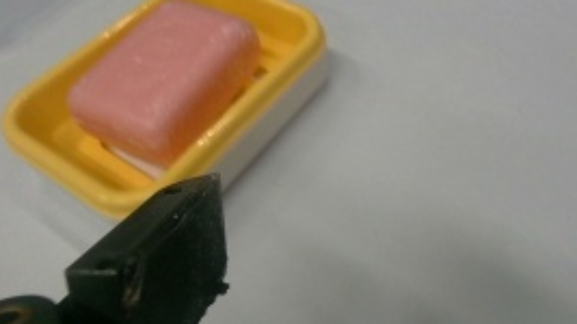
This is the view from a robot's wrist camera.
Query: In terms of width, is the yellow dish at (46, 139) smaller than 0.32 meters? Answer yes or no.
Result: Yes
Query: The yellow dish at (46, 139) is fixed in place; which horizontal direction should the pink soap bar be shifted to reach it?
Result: Left
